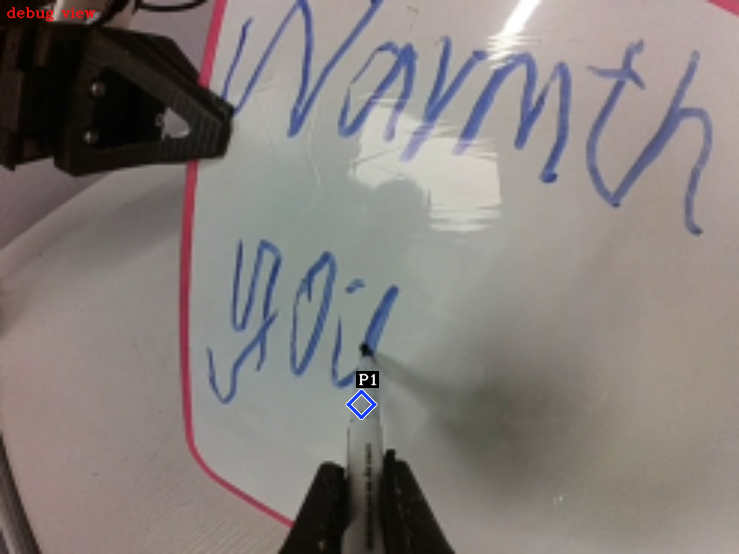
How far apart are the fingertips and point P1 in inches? 1.0 inches
